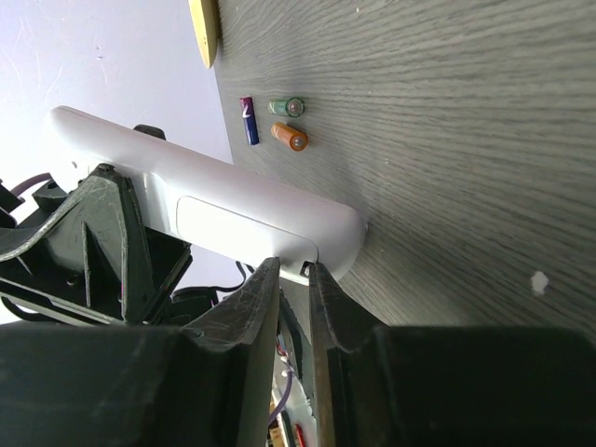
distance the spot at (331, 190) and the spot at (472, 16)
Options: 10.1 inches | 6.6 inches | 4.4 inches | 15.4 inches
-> 4.4 inches
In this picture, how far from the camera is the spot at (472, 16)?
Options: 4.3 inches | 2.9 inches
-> 2.9 inches
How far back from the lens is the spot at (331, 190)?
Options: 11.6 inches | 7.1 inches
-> 7.1 inches
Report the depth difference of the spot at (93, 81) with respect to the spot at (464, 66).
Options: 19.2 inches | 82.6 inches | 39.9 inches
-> 19.2 inches
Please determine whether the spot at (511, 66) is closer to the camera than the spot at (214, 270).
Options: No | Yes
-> Yes
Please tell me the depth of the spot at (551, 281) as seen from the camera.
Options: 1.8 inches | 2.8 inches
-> 2.8 inches
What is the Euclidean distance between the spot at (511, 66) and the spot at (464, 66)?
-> 0.5 inches.
